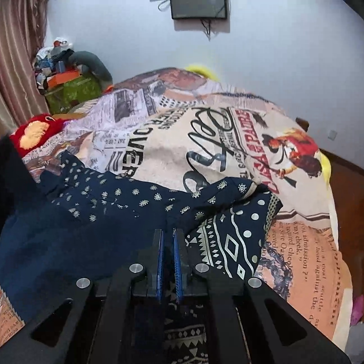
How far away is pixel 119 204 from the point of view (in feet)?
0.718

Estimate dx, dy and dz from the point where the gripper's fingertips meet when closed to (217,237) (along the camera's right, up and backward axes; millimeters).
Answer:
(46, -15, -41)

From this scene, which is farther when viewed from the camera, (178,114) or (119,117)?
(119,117)

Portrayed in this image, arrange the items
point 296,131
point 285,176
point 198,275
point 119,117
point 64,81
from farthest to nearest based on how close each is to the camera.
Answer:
point 64,81 > point 119,117 > point 296,131 > point 285,176 > point 198,275

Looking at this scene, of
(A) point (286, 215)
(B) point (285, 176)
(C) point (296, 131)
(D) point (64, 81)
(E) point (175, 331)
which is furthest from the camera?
(D) point (64, 81)

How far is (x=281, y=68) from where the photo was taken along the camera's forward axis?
93.0 cm

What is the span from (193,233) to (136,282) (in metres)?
0.123

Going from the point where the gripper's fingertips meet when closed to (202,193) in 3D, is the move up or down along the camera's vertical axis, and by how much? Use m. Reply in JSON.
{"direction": "up", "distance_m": 0.029}

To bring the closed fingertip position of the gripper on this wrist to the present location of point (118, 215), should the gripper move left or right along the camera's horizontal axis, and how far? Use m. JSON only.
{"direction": "left", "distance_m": 0.069}

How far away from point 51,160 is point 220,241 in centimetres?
45.0

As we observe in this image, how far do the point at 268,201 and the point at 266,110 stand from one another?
37.4 cm

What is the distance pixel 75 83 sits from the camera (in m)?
1.152

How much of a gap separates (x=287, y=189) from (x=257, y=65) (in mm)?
1220

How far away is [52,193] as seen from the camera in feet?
0.932

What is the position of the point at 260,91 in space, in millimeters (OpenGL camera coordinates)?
(642, 729, -1140)

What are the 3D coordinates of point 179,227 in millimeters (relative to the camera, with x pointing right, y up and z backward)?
(-2, -48, -181)

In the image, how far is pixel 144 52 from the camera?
115.2 centimetres

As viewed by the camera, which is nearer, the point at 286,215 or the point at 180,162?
the point at 286,215

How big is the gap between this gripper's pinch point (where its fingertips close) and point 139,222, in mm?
73

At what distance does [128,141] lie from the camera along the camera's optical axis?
33.0 centimetres

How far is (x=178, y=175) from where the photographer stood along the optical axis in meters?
0.289

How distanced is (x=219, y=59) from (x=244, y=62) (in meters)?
0.196

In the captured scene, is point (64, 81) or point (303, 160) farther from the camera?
point (64, 81)

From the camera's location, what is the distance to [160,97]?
52.9 cm

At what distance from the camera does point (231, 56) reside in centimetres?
101.6

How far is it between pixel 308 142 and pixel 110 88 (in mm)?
770

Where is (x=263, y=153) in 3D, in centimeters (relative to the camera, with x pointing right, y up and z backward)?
(16.6, 5.8, -31.8)
